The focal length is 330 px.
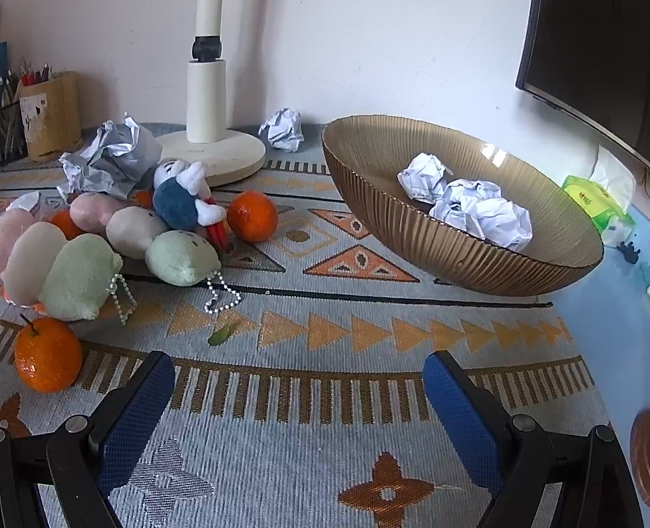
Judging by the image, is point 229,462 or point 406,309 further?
point 406,309

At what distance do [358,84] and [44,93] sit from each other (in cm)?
42.5

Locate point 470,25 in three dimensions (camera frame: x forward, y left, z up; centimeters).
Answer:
(32.5, -20.8, 32.3)

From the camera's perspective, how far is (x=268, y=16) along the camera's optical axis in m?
0.321

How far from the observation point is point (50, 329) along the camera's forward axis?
116 mm

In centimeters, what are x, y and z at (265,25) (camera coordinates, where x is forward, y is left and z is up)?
(32.9, 6.9, 30.3)

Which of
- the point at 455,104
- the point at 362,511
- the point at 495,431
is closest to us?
the point at 495,431

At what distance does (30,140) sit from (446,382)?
528 millimetres

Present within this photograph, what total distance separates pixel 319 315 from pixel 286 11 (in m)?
0.371

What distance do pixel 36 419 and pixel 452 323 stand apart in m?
0.260

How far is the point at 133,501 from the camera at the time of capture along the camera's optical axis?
9.3 cm

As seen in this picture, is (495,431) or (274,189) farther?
(274,189)

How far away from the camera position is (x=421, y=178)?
1.023 ft

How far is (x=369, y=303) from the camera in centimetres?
21.4

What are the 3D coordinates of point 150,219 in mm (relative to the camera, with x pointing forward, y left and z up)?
(182, 108, 28)

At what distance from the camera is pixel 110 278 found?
0.466 feet

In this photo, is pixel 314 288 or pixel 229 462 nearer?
pixel 229 462

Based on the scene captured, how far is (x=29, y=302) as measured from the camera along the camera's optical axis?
0.418 feet

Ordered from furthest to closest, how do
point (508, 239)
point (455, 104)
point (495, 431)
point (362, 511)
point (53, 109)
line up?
point (455, 104) → point (53, 109) → point (508, 239) → point (362, 511) → point (495, 431)

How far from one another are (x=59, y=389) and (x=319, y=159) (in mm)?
356

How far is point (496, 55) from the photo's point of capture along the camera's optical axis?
1.149 feet

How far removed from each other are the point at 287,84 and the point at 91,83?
30.4cm

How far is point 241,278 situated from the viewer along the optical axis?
21.2cm
